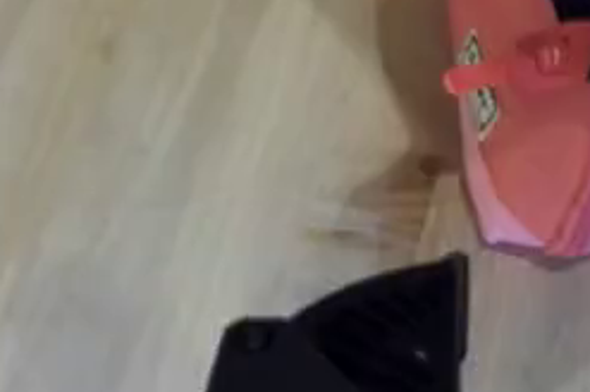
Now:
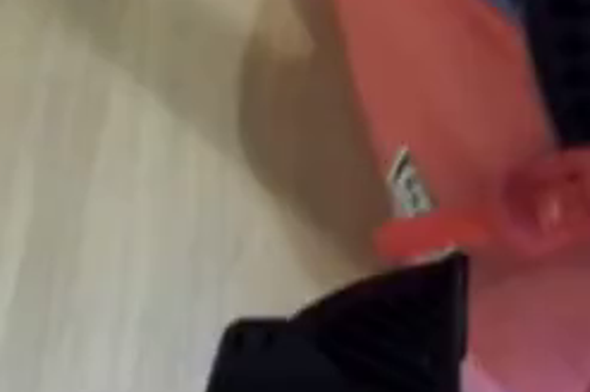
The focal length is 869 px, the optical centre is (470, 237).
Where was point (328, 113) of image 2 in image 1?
[423, 23]
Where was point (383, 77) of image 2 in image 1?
out of view
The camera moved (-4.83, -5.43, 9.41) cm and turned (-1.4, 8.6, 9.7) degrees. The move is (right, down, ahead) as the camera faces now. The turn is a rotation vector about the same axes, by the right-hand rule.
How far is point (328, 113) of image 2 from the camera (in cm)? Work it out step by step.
Same point in image 1: (423, 23)
Lens distortion: small
Without the rotation = (423, 23) rotated by (1.4, -8.6, -9.7) degrees = (251, 18)
Disparity in y = 18 − 113 = -95 px
Pixels from centre = 18 − 237 = -219 px
Depth = (focal length × move down − pixels from centre × move ahead) / disparity = (869 × (-5.43) − (-219) × 9.41) / (-95) = (-4718.67 − (-2060.79)) / (-95) = -2657.88 / (-95) = 28.0 cm
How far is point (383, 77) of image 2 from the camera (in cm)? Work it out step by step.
Same point in image 1: out of view, so can't triangulate
Depth ≈ 22.7 cm
